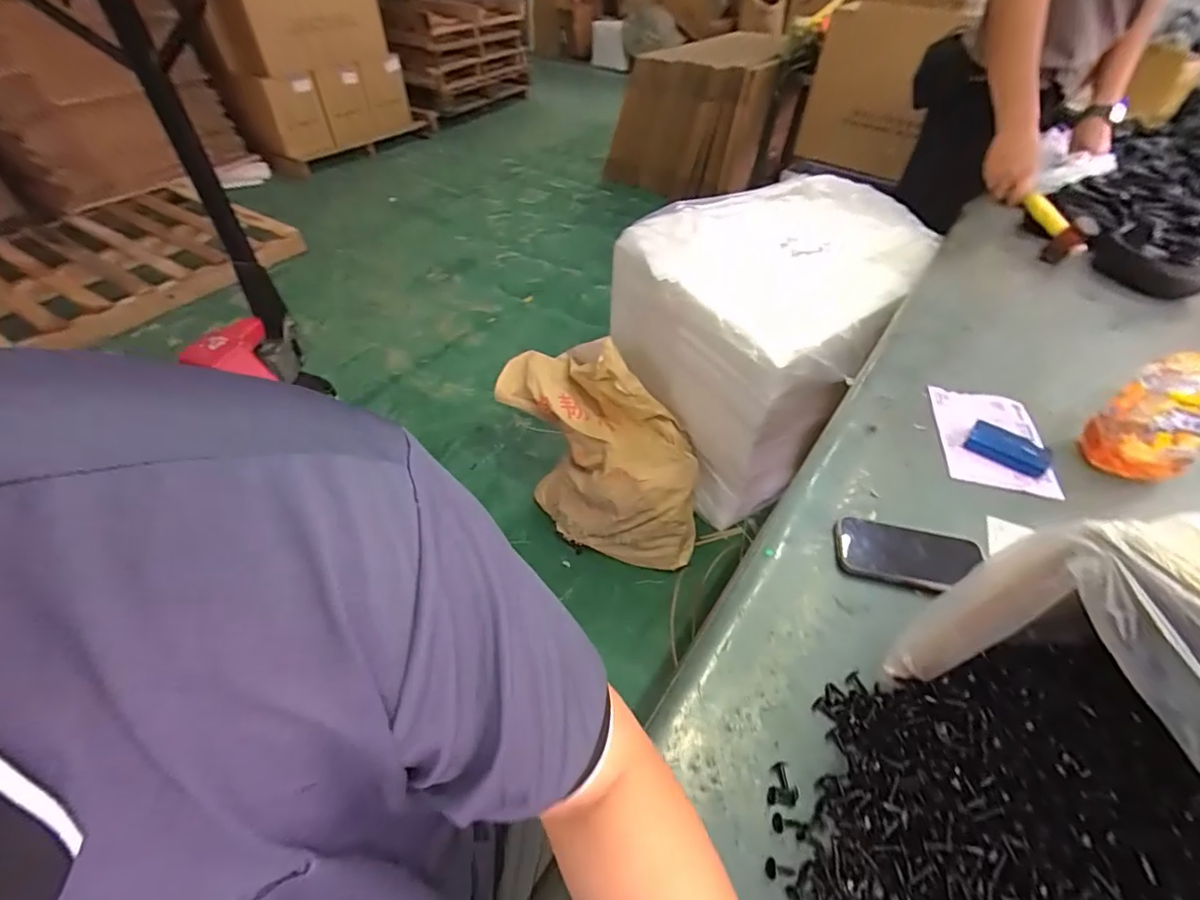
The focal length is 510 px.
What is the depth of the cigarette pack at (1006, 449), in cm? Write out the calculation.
Edge pixels: (968, 431), (1050, 468)
Real span across the line of sight: about 11.7 cm
Span in pixels = sqrt((1050 - 968)^2 + (468 - 431)^2) = 90 px
Distance = focal length * real span / span in pixels = 510 * 11.7 / 90 = 66.3 cm
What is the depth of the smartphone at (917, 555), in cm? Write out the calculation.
Edge pixels: (833, 529), (982, 560)
Real span across the line of sight: about 16.9 cm
Span in pixels = sqrt((982 - 833)^2 + (560 - 529)^2) = 152 px
Distance = focal length * real span / span in pixels = 510 * 16.9 / 152 = 56.7 cm
